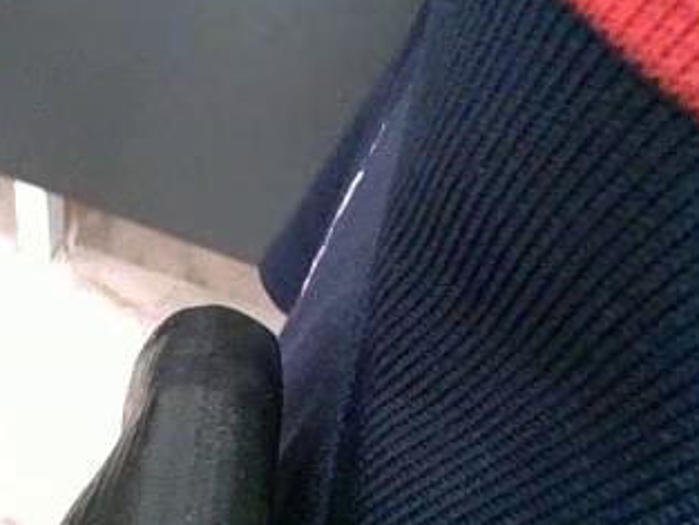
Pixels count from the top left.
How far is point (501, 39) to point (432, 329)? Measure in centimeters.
Roughly 2.0 centimetres.

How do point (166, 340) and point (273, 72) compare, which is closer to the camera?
Point (166, 340).

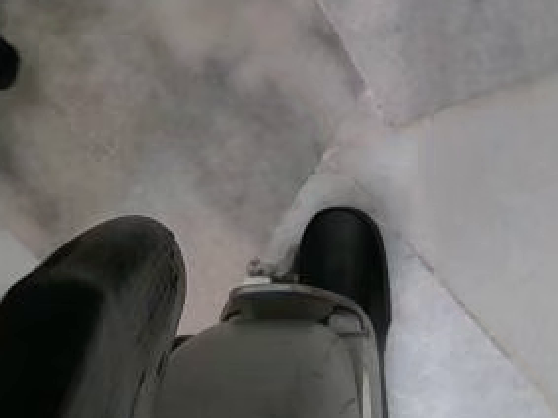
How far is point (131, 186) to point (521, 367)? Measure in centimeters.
Roughly 33.9 centimetres.

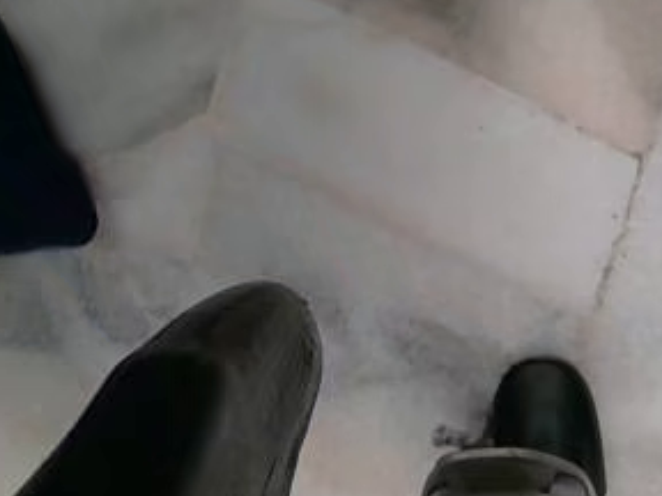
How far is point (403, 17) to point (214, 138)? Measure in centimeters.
Roughly 15.7 centimetres.

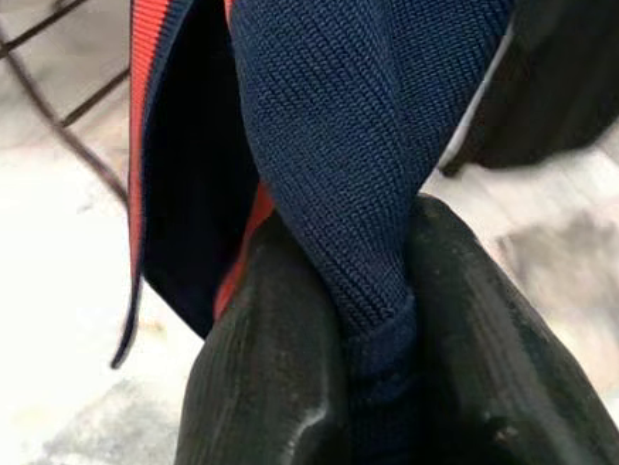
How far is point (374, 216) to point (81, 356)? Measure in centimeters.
Roughly 86.6 centimetres.

